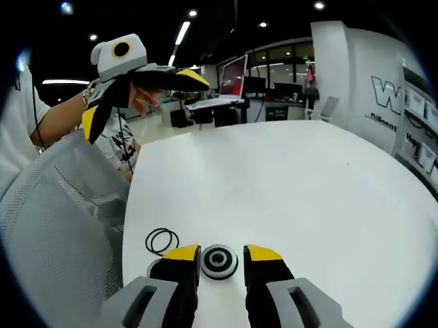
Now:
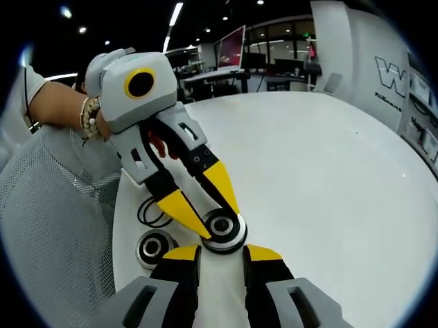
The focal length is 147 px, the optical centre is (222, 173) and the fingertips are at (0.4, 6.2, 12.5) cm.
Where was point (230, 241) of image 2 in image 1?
[224, 270]
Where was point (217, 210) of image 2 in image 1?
[214, 246]
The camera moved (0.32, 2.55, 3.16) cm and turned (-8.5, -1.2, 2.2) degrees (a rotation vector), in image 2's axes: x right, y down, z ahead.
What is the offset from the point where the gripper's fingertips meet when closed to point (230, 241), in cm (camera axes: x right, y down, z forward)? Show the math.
Same point in image 1: (224, 270)
Lens distortion: too large to triangulate
Depth by eye ≈ 11.0 cm
Right of the camera ≈ 0.7 cm
Down from the camera ≈ 5.6 cm
Offset = (right, down, depth) − fingertips = (0.7, 5.6, 11.0) − (0.4, 6.2, 12.5) = (0.3, -0.6, -1.5) cm
Between the fingers? yes
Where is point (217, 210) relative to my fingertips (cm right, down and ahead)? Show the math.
Same point in image 1: (214, 246)
Lens distortion: too large to triangulate
Depth by eye ≈ 13.4 cm
Right of the camera = (x − centre x) × depth ÷ focal length = (217 − 222) × 13.4 ÷ 147 = -0.5 cm
Down from the camera = (y − centre y) × depth ÷ focal length = (210 − 173) × 13.4 ÷ 147 = 3.4 cm
Offset = (right, down, depth) − fingertips = (-0.5, 3.4, 13.4) − (0.4, 6.2, 12.5) = (-0.9, -2.8, 0.9) cm
Between the fingers? no
